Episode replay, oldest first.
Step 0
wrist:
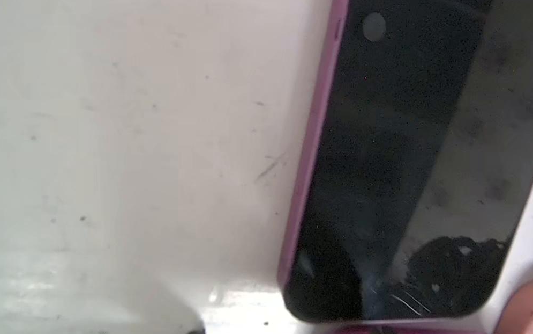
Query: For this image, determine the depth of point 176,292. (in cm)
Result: 9.5 centimeters
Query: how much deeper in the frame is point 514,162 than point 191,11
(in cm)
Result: 2.3 centimeters
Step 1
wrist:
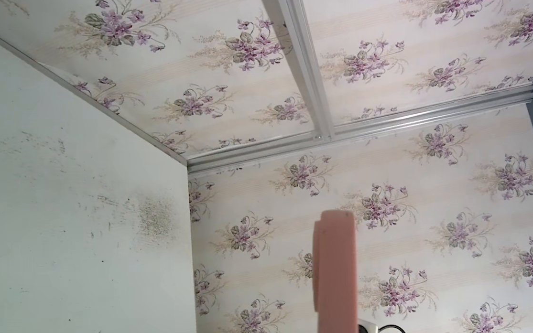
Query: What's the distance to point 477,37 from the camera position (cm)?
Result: 62.2 centimeters
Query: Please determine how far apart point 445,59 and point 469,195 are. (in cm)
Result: 33.2 centimeters
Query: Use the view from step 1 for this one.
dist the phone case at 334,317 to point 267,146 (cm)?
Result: 85.8 centimeters
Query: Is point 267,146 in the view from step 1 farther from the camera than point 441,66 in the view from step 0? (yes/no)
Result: yes
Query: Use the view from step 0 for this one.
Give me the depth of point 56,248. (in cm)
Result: 8.5 centimeters
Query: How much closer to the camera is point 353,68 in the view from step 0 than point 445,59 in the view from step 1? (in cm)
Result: 59.6 centimeters
